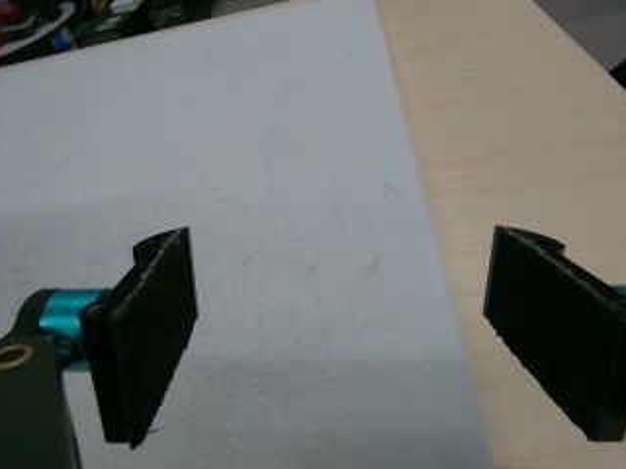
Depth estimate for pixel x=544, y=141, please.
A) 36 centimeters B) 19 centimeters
B
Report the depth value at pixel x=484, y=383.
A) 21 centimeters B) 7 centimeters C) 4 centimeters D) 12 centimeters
D
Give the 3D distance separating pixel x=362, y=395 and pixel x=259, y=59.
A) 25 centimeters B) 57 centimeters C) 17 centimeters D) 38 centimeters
A
